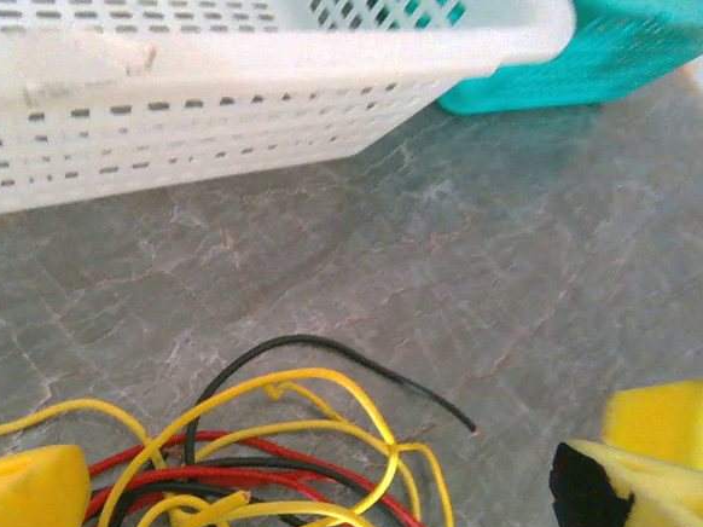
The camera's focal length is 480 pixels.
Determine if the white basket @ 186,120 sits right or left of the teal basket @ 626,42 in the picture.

left

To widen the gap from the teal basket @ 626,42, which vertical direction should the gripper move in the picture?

down

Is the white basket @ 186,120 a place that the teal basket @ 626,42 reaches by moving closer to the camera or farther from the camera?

closer

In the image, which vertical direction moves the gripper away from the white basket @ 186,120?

down

